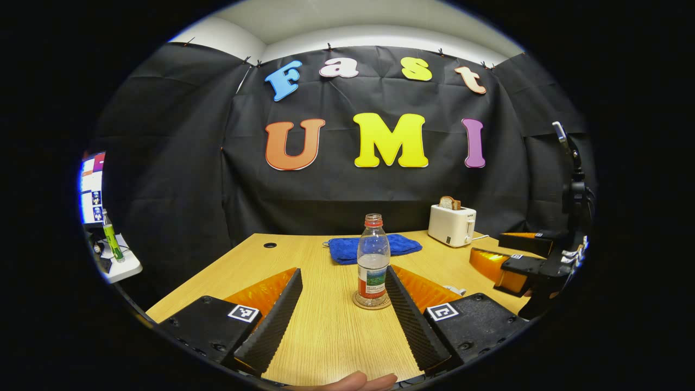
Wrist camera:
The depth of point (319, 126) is 69cm.
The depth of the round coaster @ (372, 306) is 26cm.
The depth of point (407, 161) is 67cm.
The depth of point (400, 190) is 68cm.
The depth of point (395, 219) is 71cm.
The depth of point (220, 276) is 31cm.
